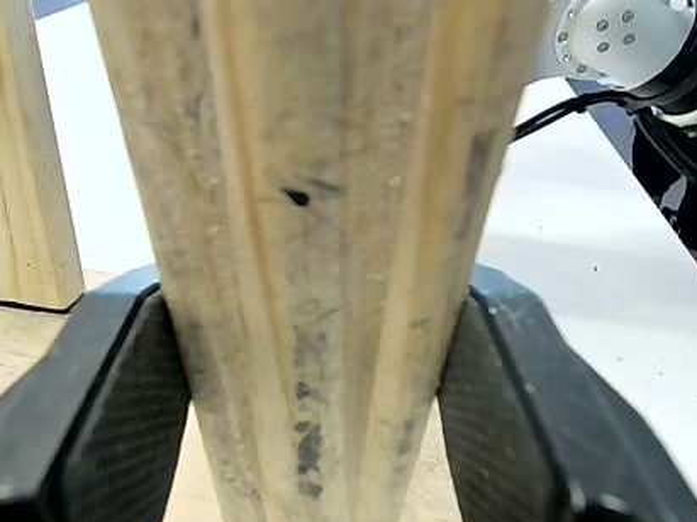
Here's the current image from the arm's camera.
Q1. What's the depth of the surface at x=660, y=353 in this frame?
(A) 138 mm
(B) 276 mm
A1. (B)

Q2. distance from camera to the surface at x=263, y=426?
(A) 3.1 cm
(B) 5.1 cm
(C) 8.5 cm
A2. (C)

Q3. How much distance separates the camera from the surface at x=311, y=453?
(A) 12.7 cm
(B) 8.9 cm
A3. (B)

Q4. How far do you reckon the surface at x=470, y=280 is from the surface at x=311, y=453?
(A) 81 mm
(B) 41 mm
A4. (B)

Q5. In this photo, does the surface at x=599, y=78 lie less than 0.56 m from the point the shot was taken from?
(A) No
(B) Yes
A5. (B)

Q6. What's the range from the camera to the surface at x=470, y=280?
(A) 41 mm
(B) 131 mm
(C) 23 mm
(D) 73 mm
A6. (D)

